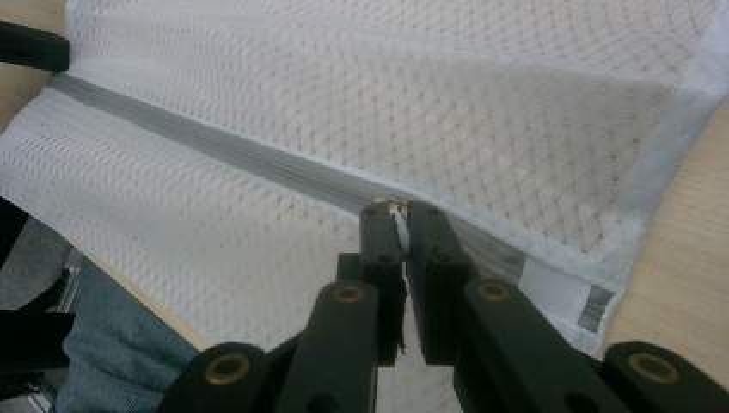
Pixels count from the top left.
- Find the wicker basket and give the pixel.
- No wicker basket in view, so I can't say.
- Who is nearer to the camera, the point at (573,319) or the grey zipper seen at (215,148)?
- the point at (573,319)
